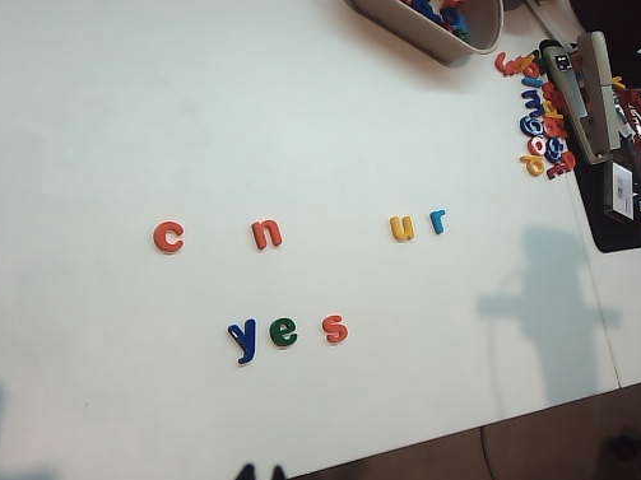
### As seen in the photo, which lies farther from the camera: point <597, 301> or point <216, 237>?
point <597, 301>

### If I drew a straight line from point <342, 203> to point <597, 301>, how long would it be in m?
0.351

### Point <342, 203> is how far from the camera in m?
0.549

### Say the depth of point <363, 290>. Give it in m.
0.534

